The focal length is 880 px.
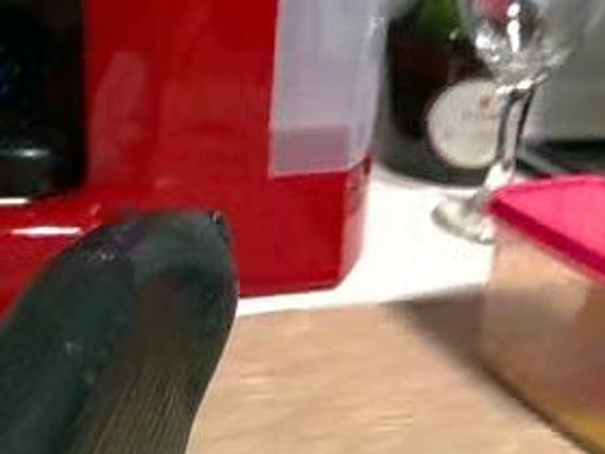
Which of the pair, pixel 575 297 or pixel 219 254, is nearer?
pixel 219 254

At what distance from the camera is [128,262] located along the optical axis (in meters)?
0.078

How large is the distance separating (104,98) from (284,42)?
0.065m

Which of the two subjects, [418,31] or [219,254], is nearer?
[219,254]

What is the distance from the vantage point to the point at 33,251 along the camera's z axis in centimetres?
31.5

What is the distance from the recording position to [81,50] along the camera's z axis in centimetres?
30.8

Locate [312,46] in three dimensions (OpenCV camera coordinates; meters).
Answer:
(0.003, -0.067, 0.323)

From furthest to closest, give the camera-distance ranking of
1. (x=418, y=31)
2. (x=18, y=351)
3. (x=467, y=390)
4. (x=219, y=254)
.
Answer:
(x=418, y=31), (x=467, y=390), (x=219, y=254), (x=18, y=351)

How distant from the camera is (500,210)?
0.929 feet

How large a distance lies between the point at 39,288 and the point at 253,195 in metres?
0.260

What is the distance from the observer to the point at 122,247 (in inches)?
3.15

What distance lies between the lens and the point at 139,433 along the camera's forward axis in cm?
7.7

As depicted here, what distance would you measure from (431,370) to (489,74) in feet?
0.678

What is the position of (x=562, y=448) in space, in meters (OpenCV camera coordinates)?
(0.078, 0.067, 0.263)

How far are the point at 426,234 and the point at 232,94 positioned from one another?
0.490 feet

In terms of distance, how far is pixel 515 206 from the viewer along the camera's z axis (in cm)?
28.0

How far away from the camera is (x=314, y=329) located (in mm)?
329

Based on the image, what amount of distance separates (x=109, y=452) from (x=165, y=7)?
0.248 meters

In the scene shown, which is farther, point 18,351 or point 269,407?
point 269,407

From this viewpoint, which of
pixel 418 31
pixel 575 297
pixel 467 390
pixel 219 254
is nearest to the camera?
pixel 219 254

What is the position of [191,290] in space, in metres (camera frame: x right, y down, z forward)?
(-0.011, 0.006, 0.087)

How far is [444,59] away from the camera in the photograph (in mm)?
467
